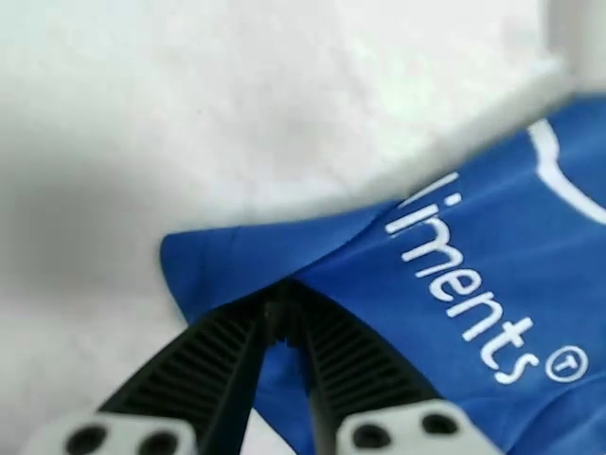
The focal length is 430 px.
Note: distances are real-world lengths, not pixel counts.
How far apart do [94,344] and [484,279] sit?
0.114 metres

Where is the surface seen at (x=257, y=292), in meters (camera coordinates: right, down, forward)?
(-0.010, 0.019, 0.118)

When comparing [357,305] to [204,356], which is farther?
[357,305]

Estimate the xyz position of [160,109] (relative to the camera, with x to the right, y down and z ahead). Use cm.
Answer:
(-2.6, -2.2, 8.4)

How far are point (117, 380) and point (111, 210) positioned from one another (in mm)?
61

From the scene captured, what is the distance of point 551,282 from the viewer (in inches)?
5.14

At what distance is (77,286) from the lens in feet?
0.351

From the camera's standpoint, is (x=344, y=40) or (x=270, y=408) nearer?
(x=344, y=40)

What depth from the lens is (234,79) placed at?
0.083m

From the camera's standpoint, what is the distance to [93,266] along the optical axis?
104 millimetres

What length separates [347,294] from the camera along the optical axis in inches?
5.07

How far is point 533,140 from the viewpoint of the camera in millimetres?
105

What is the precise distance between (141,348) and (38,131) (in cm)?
6.6

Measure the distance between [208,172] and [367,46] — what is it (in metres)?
0.041

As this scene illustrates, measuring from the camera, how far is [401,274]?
12.7 centimetres

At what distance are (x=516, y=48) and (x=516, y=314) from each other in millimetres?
84

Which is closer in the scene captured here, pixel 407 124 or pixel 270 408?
pixel 407 124

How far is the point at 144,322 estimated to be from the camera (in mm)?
117

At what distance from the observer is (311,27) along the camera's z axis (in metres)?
0.079

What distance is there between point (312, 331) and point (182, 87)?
0.203 feet

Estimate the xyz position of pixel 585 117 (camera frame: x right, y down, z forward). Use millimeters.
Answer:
(68, -24, 101)
